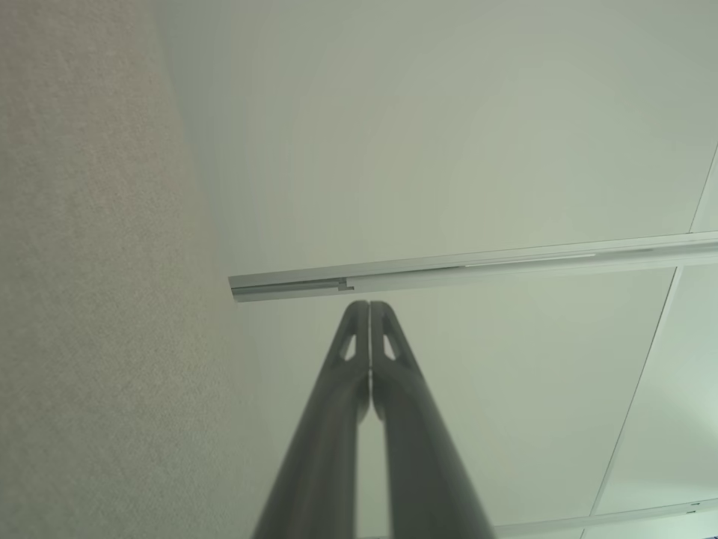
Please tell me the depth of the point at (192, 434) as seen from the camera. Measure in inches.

11.7 in.

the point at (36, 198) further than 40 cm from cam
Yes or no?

No.

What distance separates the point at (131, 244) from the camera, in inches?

9.6 in.

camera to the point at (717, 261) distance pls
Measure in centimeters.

63.1 cm.

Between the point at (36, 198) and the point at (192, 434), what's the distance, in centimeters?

20.6 cm.

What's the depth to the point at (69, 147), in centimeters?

19.9 cm.

